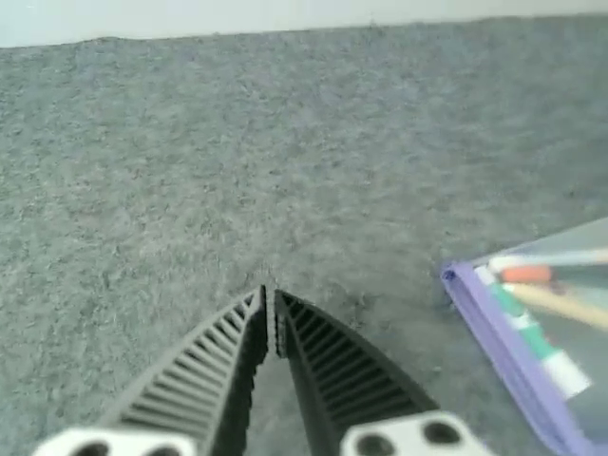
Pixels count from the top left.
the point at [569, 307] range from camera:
268 mm
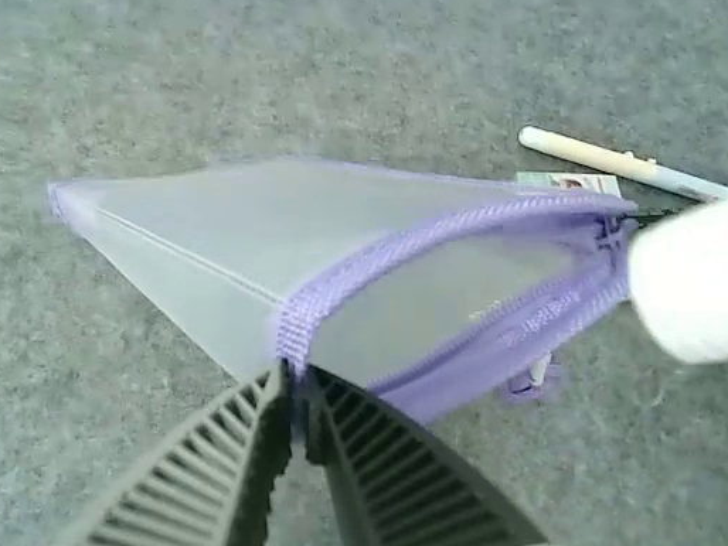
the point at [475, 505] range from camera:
89 mm
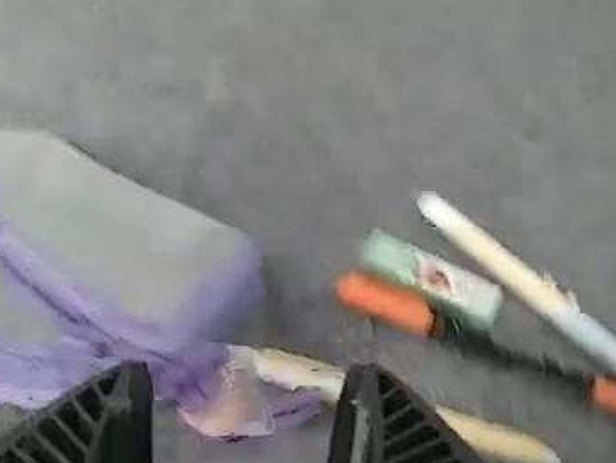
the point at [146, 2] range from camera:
426 mm
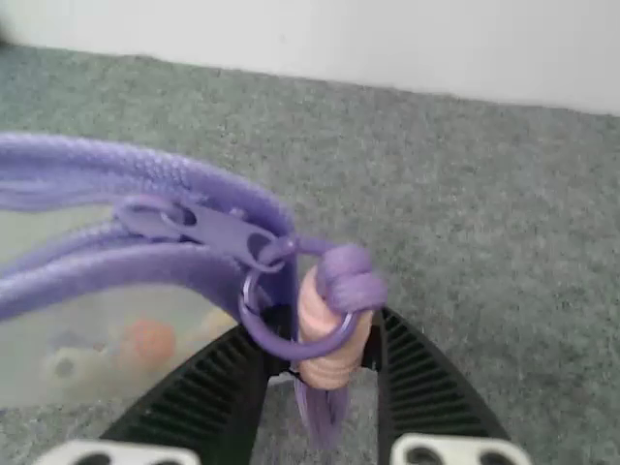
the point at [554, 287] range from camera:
298 mm
